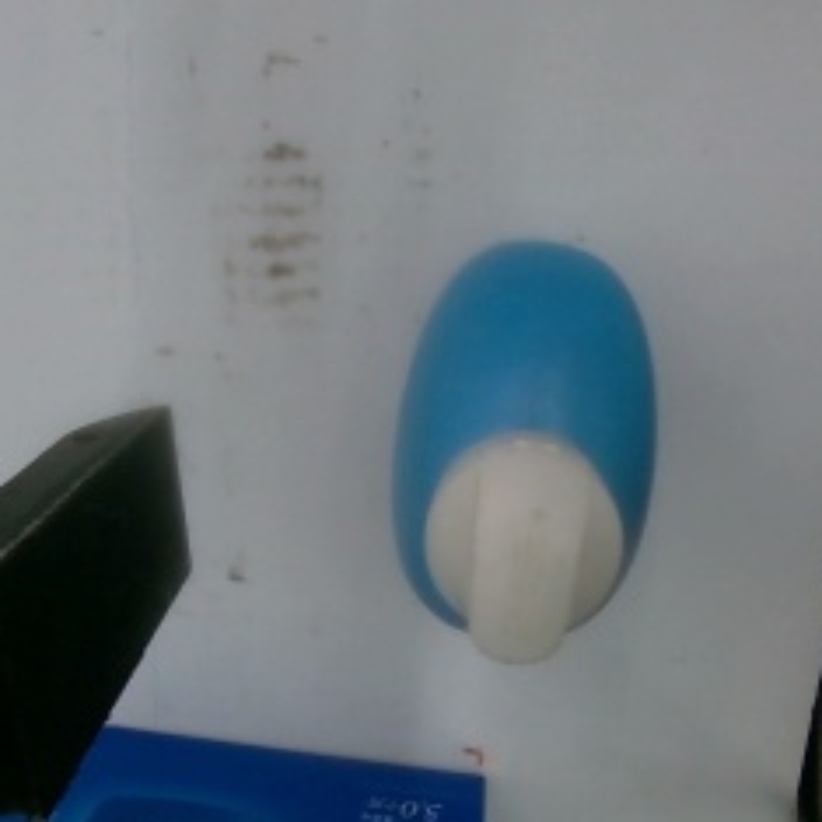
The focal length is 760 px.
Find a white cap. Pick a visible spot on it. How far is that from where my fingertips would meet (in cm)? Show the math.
Where the fingertips would meet: at (495, 470), depth ~ 11.4 cm
White cap: at (526, 540), depth ~ 12.0 cm
Ahead = object depth - fingertip depth = 12.0 - 11.4 = 0.6 cm
Right of the fingertips ~ 0.5 cm
Down from the fingertips ~ 1.1 cm
Total distance = sqrt(ahead**2 + right**2 + down**2) = sqrt(0.6**2 + 0.5**2 + 1.1**2) = 1.3 cm
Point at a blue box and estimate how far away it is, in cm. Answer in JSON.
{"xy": [166, 785], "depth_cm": 32.8}
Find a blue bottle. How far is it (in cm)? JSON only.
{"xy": [526, 449], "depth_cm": 12.7}
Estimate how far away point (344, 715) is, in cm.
34.8
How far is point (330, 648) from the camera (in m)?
0.342
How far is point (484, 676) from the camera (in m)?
0.339
